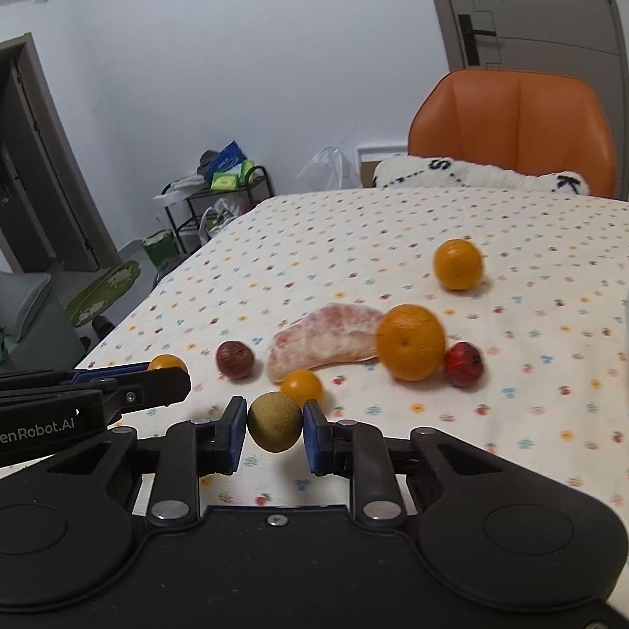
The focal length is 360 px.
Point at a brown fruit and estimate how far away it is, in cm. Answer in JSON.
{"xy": [235, 361], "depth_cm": 23.3}
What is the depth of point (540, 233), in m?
0.283
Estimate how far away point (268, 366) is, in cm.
22.8
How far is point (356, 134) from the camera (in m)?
1.522
